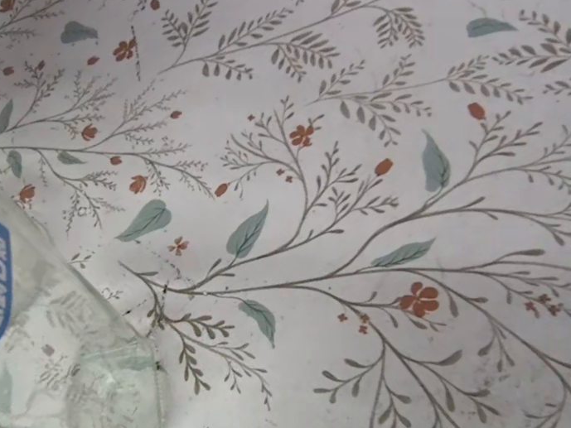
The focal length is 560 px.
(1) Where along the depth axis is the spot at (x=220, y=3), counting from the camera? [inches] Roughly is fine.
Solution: 15
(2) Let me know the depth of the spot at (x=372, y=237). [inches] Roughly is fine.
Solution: 11
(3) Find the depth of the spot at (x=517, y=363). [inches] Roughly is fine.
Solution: 10
